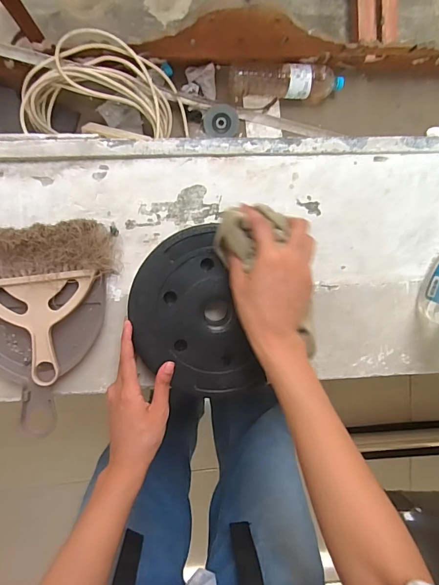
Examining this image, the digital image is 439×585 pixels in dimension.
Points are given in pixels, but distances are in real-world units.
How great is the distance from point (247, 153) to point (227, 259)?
0.142 m

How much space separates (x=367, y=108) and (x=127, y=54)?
694 millimetres

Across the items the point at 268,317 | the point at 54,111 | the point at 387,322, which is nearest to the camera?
the point at 268,317

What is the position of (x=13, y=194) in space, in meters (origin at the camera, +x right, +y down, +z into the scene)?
(-0.233, -0.112, 0.438)

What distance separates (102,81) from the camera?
3.232ft

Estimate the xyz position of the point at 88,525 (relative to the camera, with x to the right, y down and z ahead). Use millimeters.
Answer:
(-114, 202, 335)

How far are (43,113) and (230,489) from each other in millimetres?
1026

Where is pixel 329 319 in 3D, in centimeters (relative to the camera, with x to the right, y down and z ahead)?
(13.5, 3.3, 47.4)

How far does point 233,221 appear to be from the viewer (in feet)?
1.230

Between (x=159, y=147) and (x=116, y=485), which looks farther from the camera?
(x=159, y=147)

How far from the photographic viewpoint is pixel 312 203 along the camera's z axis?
46.2 cm

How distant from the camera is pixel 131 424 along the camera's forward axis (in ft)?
1.267

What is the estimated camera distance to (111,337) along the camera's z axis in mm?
456

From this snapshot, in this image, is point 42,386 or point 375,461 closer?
point 42,386

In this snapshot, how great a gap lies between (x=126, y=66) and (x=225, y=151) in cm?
71.4

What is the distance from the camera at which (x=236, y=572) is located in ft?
1.457

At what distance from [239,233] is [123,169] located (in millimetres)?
170

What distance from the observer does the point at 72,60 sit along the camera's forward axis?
987 mm

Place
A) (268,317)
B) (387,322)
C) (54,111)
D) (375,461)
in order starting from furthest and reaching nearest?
1. (375,461)
2. (54,111)
3. (387,322)
4. (268,317)

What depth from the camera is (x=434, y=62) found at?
1073mm

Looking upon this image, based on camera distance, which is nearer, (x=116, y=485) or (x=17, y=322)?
(x=116, y=485)

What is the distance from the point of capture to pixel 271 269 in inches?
14.16

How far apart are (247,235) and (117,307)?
0.594 ft
